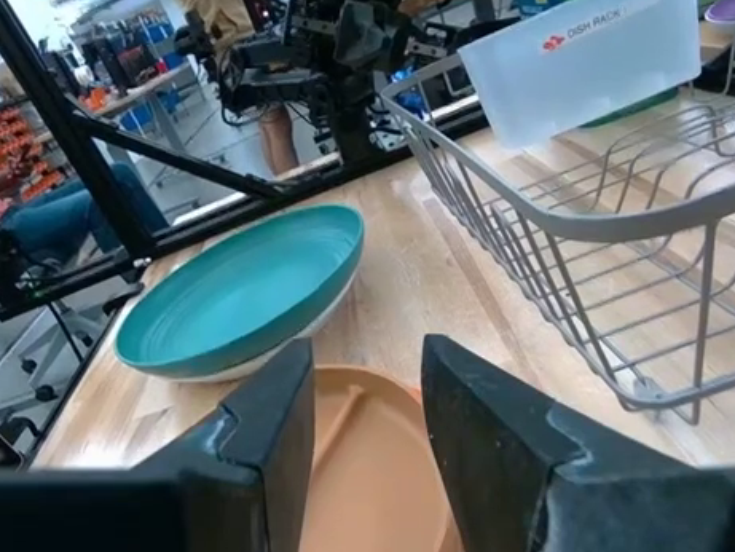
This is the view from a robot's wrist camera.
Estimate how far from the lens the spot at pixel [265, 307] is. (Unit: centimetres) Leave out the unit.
44.7
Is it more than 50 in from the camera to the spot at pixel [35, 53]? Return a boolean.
false
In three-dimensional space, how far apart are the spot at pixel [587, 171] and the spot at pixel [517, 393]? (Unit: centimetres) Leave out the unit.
42.3
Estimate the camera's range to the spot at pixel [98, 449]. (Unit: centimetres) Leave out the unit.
38.3
